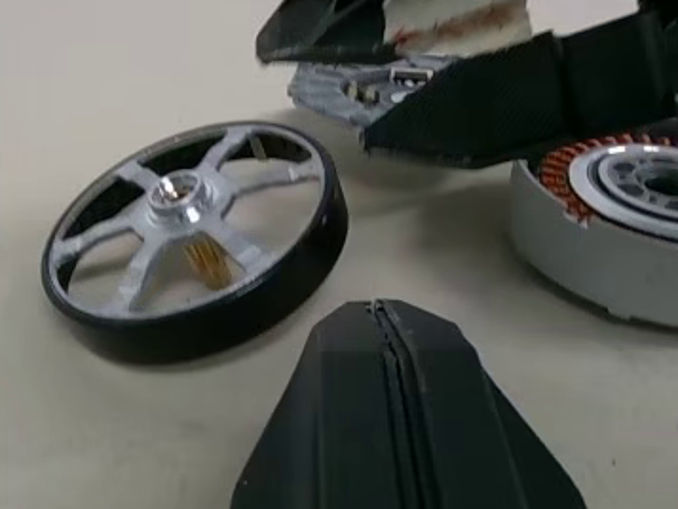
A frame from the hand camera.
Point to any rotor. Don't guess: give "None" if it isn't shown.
192,238
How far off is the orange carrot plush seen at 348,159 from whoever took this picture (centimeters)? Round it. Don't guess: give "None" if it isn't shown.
None
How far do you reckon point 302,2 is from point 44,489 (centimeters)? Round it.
It's about 12 centimetres.
